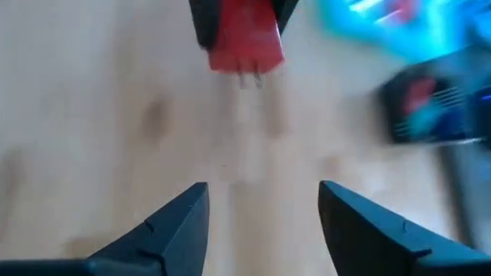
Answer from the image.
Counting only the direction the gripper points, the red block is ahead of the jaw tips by 106mm.
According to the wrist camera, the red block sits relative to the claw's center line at 39mm up.
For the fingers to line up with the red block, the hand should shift 7mm to the left.
